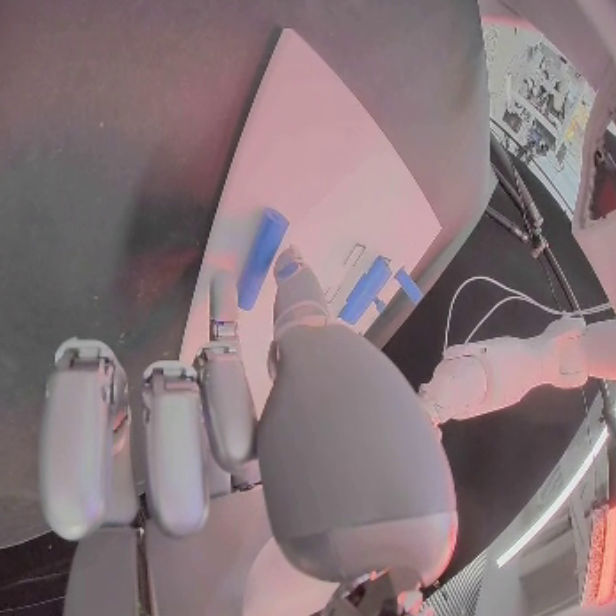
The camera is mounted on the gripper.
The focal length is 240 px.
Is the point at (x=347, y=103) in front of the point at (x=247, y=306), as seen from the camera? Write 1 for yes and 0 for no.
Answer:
1
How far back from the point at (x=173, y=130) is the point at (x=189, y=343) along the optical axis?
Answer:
Approximately 78 millimetres
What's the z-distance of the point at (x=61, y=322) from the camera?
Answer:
Approximately 77 millimetres
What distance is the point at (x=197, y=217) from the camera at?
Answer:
Approximately 108 millimetres
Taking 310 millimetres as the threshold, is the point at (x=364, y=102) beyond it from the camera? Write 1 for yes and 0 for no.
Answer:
0
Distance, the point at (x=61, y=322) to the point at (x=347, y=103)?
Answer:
Approximately 175 millimetres
